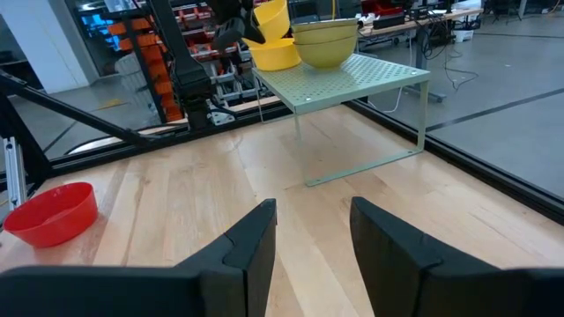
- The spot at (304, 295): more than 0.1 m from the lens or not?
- yes
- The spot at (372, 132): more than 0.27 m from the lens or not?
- yes
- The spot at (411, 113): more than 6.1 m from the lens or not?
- no
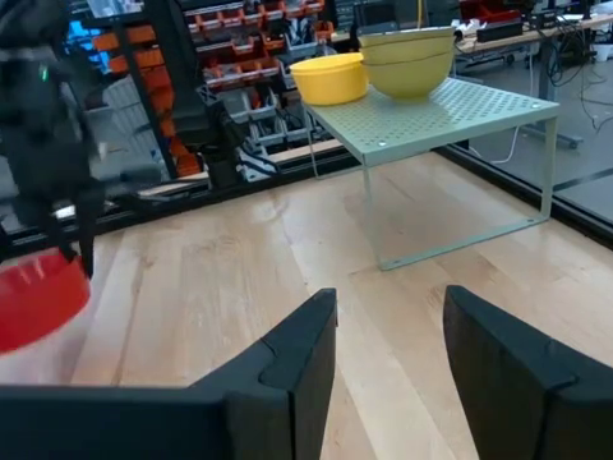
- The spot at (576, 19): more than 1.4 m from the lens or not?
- yes
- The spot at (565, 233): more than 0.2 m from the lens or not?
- yes
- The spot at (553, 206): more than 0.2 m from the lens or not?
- yes
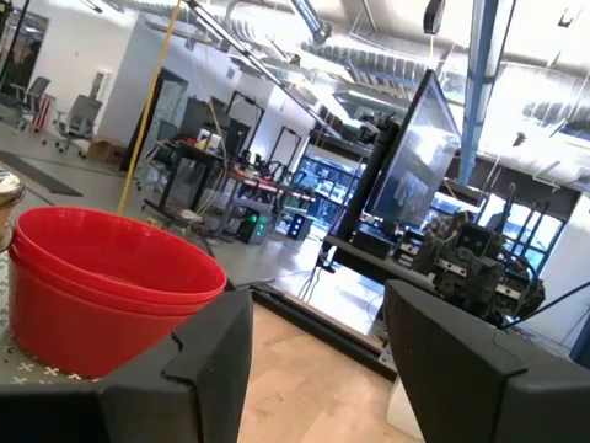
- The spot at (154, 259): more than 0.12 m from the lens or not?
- yes
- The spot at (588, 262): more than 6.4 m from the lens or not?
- no
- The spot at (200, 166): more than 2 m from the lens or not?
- yes
